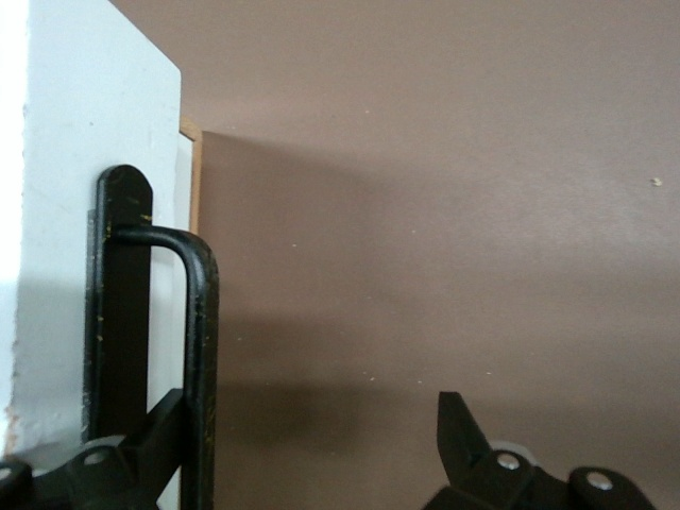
**Question:** whats the distance to the handle at <198, 352> from the gripper fingers
I need it in centimeters. Number only.
**Answer:** 5.6

